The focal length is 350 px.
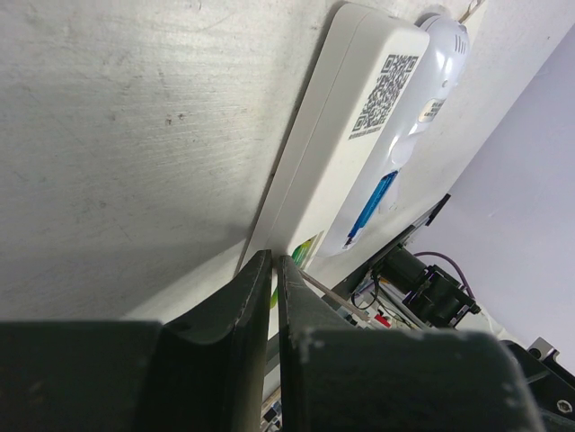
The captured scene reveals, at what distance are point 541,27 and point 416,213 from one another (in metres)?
0.29

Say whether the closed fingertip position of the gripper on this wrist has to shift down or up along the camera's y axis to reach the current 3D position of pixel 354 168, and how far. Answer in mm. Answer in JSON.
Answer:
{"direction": "up", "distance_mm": 38}

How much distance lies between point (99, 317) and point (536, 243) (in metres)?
0.84

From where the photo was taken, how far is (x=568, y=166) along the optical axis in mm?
652

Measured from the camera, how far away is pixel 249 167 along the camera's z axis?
0.403 ft

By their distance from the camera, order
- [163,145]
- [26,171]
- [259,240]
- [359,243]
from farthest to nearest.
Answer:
[359,243]
[259,240]
[163,145]
[26,171]

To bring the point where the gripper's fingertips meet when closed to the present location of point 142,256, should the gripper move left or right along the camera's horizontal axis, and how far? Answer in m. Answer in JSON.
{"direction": "left", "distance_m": 0.039}

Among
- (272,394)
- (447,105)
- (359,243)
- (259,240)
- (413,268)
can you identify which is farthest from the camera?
(272,394)

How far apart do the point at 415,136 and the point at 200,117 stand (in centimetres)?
12.4

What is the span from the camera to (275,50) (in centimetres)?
9.6

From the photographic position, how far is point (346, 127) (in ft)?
0.36

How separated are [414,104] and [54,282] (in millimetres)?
154

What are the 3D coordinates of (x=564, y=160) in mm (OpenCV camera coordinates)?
(522, -111, 652)

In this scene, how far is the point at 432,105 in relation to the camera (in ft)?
0.54

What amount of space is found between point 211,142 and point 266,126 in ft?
0.07

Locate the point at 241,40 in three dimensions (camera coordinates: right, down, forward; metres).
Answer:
(-0.011, -0.043, 0.085)

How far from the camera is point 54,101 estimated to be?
62mm

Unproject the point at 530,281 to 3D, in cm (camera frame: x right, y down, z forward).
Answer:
(52.7, 13.1, 75.2)

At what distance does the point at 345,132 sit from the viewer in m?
0.11

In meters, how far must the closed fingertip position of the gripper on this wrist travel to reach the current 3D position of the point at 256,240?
0.01

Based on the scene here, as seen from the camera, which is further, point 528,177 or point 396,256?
point 528,177

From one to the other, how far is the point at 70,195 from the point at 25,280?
0.02m

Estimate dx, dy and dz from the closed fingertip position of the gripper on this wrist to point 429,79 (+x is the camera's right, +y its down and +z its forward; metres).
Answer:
(0.068, -0.079, 0.005)

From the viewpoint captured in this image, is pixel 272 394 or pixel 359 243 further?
pixel 272 394

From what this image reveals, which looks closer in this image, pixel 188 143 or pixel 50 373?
pixel 50 373

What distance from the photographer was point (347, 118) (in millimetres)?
108

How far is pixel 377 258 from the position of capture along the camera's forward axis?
538 mm
